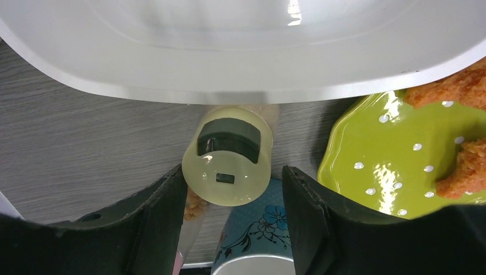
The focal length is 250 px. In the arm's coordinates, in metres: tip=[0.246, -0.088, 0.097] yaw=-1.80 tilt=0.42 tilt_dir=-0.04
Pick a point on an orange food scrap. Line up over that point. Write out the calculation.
Orange food scrap: at (466, 180)
Spot straight below the gripper: (237, 168)
Gap right in the image ≈ 0.181 m
Gap up in the image ≈ -0.037 m
Image right, in the arm's axes = (cos(yaw), sin(yaw)) = (cos(-1.80), sin(-1.80)) = (-0.227, -0.974)
Image up, in the arm's axes = (-sin(yaw), cos(yaw)) = (0.974, -0.227)
Move = gap right · image right + gap up · image up = 0.181 · (-0.227, -0.974) + (-0.037) · (0.974, -0.227) = (-0.077, -0.168) m
Goal = tip + move = (0.246, -0.088) + (-0.077, -0.168) = (0.169, -0.256) m
Length of the move = √((-0.077)² + (-0.168)²) = 0.185 m
Lined up before moving (within 0.02 m)? 0.185 ≥ 0.02, so no
